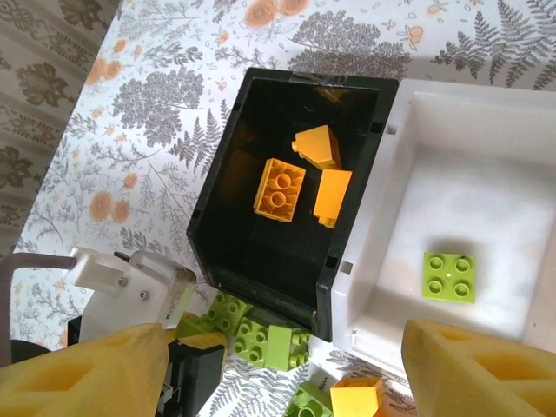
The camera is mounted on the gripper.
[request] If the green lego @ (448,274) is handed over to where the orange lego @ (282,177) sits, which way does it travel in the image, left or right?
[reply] left
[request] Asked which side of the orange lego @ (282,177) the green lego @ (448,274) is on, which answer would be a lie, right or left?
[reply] left
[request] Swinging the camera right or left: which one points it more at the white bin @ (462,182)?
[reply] right
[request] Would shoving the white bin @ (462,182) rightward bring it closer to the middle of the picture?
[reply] no
